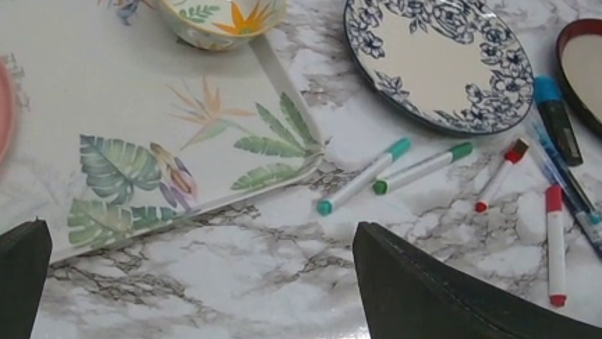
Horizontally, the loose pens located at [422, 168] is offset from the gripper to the right.
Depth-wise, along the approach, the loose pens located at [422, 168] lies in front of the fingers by 23.4 cm.
